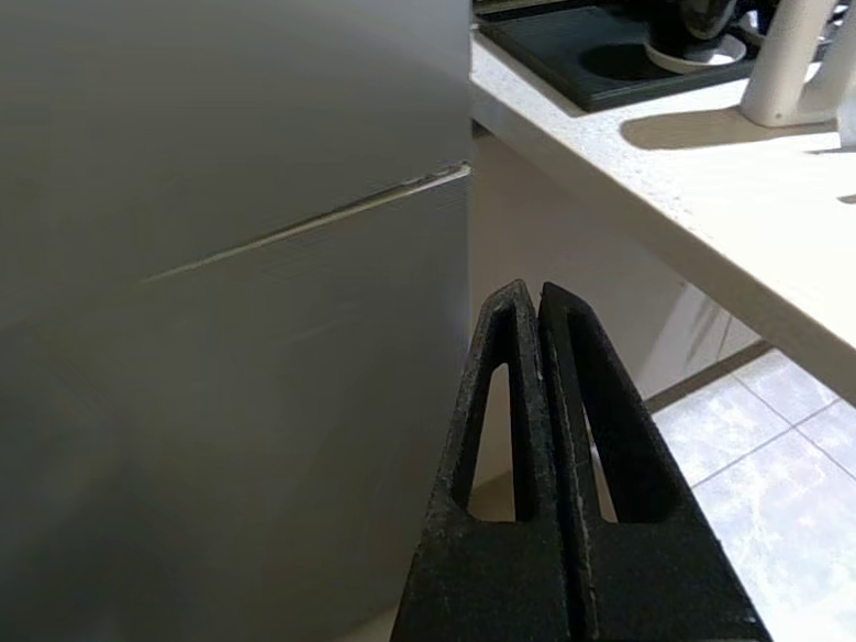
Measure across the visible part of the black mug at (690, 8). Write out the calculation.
Real span ~ 8.0 cm
Edges: (654, 5), (735, 12)
Apparent span = sqrt((735 - 654)**2 + (12 - 5)**2) = 81 px
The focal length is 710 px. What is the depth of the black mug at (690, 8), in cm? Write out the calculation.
Depth = focal length * real span / apparent span = 710 * 8.0 / 81 = 70.1 cm
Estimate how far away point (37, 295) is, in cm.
55.3
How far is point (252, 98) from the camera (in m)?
0.552
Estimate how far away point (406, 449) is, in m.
0.939
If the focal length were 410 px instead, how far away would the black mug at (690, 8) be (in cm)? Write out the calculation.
Depth = focal length * real span / apparent span = 410 * 8.0 / 81 = 40.5 cm
